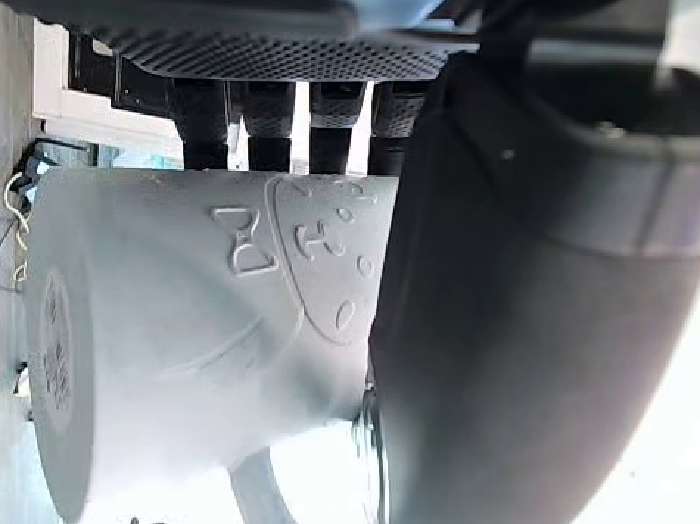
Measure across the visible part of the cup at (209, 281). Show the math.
Actual span ≈ 5.7 cm
Opposite edges: (205, 468), (212, 171)
Span in pixels = √((212 − 205)² + (468 − 171)²) = 297 px
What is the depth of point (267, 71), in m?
0.085
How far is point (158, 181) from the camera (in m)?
0.087
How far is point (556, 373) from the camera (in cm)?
4.9
